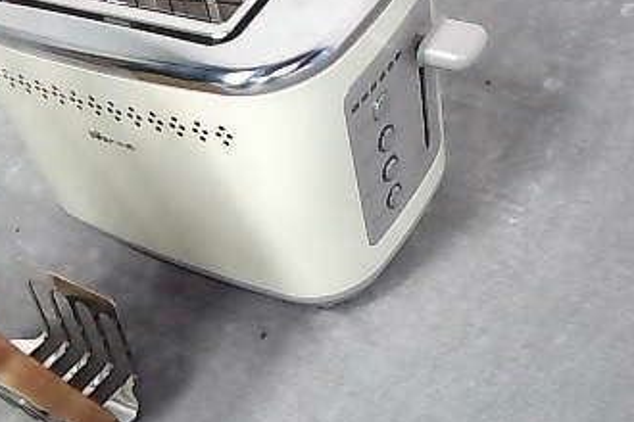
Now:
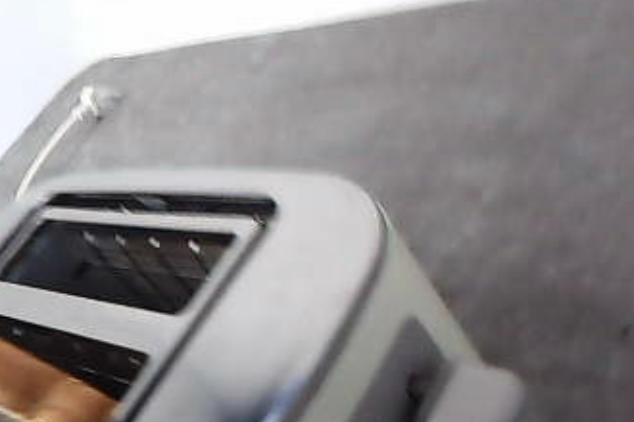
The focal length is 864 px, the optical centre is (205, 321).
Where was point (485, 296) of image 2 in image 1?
hidden
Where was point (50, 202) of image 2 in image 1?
out of view
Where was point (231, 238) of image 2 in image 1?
out of view
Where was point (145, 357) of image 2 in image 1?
out of view
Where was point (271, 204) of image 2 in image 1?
out of view
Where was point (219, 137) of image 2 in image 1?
out of view
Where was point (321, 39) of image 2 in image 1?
out of view
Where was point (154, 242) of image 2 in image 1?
out of view
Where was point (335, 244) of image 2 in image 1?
out of view
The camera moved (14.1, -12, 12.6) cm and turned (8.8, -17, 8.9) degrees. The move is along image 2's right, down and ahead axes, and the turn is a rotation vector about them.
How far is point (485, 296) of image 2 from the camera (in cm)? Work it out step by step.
Same point in image 1: hidden, so can't triangulate
Estimated depth ≈ 45.3 cm
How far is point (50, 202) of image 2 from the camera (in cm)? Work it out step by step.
Same point in image 1: out of view, so can't triangulate
Estimated depth ≈ 39.8 cm
